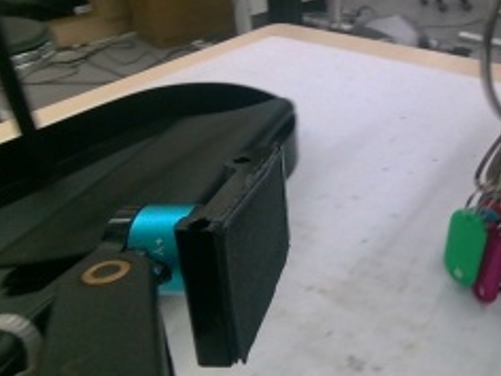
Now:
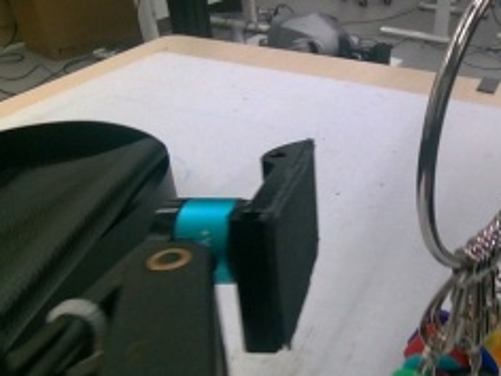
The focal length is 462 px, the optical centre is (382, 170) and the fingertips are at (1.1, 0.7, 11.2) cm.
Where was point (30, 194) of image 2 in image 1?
[181, 141]
